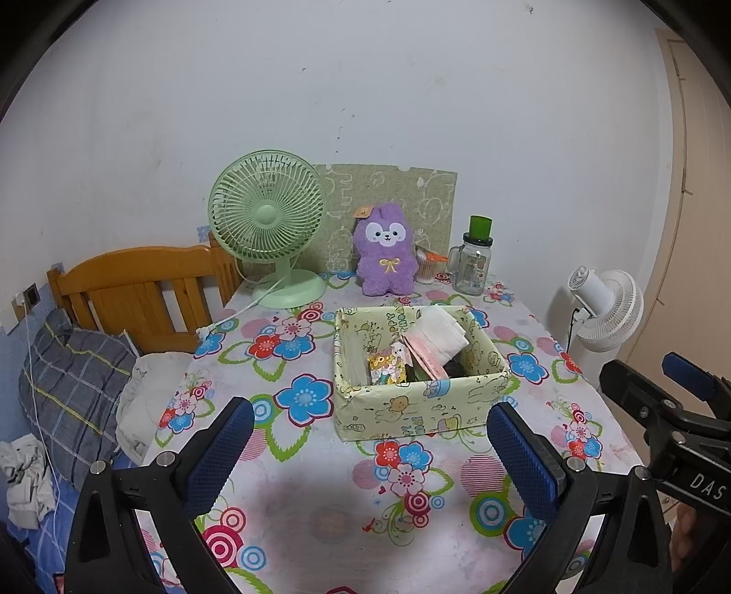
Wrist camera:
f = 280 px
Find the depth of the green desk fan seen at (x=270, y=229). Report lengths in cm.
About 44.8 cm.
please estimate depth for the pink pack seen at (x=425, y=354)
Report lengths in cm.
About 34.0 cm.
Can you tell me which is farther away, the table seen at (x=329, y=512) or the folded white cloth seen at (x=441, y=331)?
The folded white cloth.
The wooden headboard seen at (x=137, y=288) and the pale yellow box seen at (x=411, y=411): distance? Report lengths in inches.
About 34.7 in.
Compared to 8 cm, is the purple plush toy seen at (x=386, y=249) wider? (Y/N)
Y.
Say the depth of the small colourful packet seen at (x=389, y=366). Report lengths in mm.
About 333 mm.
